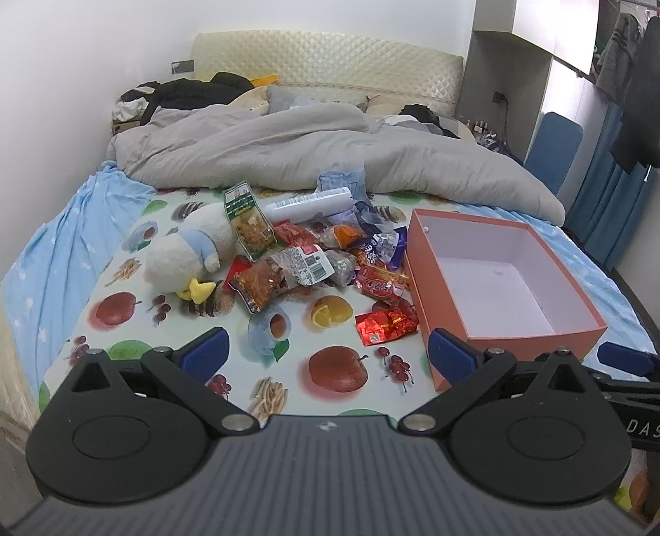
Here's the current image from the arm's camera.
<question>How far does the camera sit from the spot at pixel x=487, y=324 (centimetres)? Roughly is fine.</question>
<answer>approx. 52cm</answer>
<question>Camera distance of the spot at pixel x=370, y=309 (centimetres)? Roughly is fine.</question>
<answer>approx. 54cm</answer>
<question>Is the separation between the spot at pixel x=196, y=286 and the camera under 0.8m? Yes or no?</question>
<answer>yes</answer>
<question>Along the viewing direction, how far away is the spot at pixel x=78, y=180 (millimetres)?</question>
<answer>approx. 1234mm</answer>
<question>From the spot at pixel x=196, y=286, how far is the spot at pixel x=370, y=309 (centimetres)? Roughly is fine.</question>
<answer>approx. 30cm</answer>
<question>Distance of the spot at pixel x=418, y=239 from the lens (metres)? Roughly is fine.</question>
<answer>approx. 0.56m</answer>
